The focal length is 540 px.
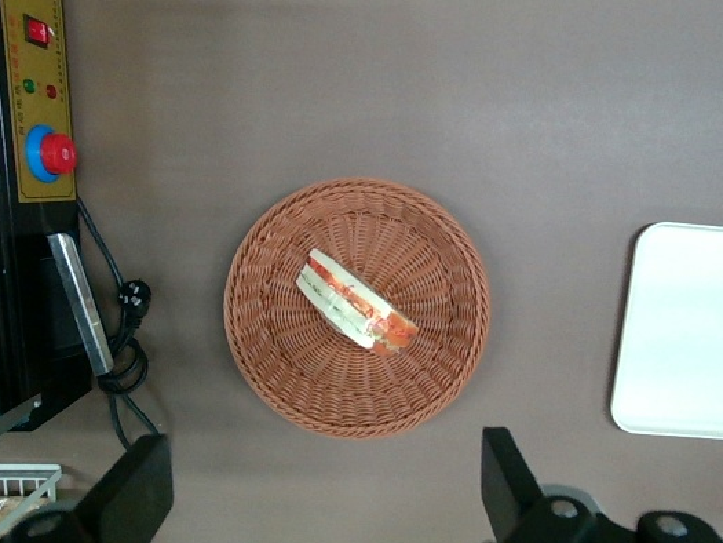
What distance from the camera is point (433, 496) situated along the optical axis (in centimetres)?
68.3

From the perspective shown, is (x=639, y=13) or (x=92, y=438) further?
(x=92, y=438)

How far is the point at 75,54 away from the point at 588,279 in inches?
25.65

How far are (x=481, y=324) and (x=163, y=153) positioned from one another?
16.38 inches

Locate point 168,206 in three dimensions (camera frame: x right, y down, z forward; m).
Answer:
(-0.226, -0.077, 0.642)

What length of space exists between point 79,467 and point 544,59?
0.754 m

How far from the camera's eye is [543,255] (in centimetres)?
62.8

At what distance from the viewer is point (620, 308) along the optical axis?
2.076 ft

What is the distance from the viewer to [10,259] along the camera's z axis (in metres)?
0.523

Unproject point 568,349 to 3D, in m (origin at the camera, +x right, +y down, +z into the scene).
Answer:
(0.255, 0.096, 0.644)

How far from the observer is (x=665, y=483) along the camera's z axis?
66.4 cm

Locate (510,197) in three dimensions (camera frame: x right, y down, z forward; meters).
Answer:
(0.176, -0.087, 0.620)

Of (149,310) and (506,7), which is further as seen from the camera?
(149,310)

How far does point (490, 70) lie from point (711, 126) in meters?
0.268

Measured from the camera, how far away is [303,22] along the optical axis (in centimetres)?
60.2

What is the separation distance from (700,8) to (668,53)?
5.9 centimetres

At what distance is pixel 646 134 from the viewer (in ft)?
1.968

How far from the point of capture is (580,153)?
1.993 feet

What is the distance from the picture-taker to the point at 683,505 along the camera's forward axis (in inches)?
26.29

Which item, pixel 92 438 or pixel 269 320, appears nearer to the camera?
pixel 269 320

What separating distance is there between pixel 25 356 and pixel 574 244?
0.597 m
